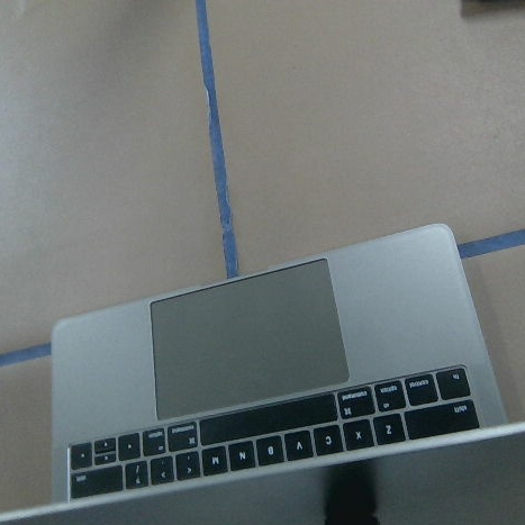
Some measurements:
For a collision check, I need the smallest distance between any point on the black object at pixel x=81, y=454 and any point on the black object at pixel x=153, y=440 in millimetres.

~41 mm

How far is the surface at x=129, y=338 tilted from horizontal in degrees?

~0 deg

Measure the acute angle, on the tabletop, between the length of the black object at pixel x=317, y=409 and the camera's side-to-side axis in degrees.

~8 deg

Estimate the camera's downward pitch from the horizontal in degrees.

~62 deg

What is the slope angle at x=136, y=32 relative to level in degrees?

~0 deg

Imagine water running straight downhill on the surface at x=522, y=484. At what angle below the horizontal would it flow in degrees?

~60 deg

